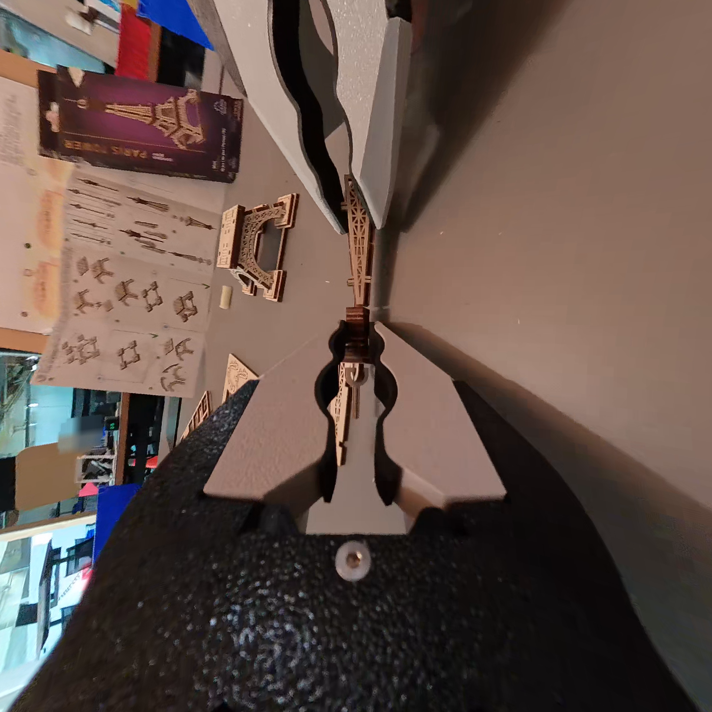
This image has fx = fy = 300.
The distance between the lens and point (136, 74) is 1279 mm.
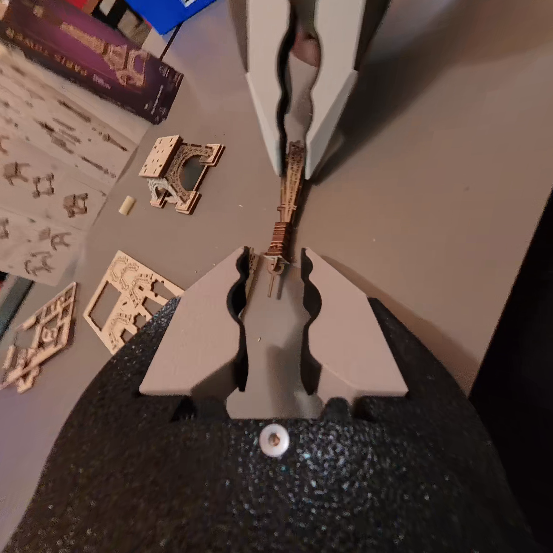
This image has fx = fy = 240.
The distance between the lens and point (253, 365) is 161 mm.
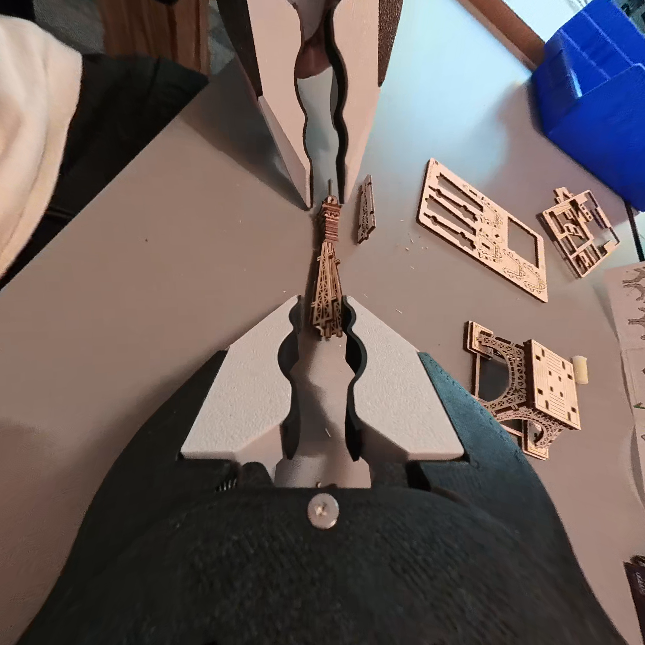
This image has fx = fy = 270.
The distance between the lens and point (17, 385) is 107 mm.
